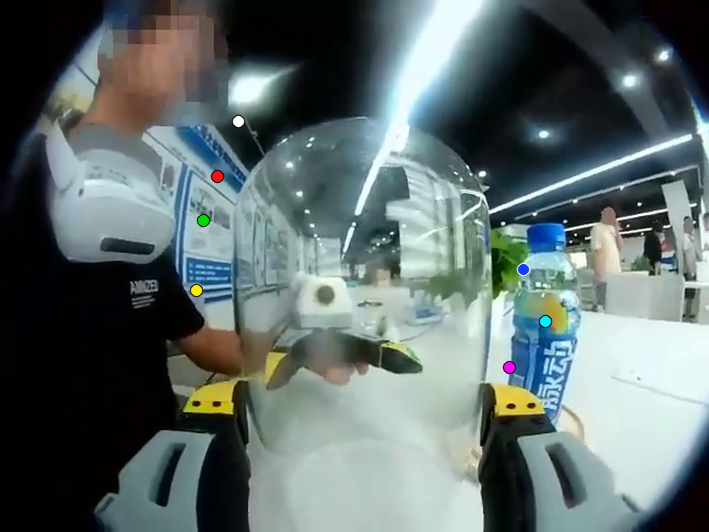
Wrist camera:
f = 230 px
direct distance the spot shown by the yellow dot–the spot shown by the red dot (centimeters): 148
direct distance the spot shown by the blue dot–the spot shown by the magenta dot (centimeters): 29
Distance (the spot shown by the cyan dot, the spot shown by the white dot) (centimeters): 323
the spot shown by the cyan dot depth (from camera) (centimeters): 15
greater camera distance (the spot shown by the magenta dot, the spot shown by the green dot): spot shown by the green dot
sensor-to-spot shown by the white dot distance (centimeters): 213
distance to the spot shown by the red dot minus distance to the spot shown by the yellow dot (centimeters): 76
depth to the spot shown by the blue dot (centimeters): 18
